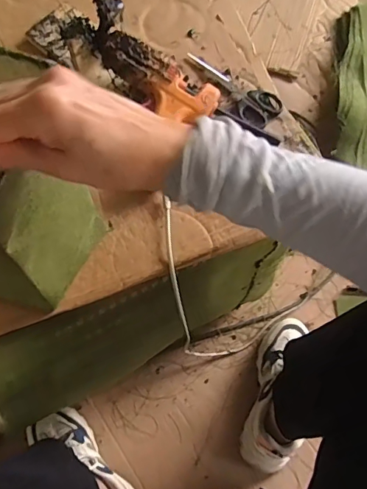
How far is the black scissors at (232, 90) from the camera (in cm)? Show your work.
Opposite edges: (186, 58), (282, 107)
Actual span parallel to the image plane ~ 14.9 cm
Apparent span = sqrt((282 - 186)**2 + (107 - 58)**2) = 108 px
Focal length ~ 460 px
Depth = focal length * actual span / apparent span = 460 * 14.9 / 108 = 63.5 cm
